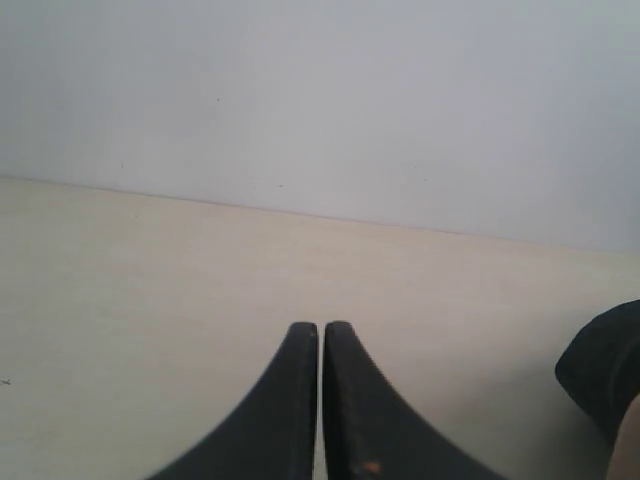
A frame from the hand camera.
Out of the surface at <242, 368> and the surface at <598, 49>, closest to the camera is the surface at <242, 368>.
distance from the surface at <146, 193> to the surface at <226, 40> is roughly 28 cm
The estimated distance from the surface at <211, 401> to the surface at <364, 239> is 34 cm.
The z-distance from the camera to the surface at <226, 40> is 63 cm.
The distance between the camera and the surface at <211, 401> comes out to 44 cm.
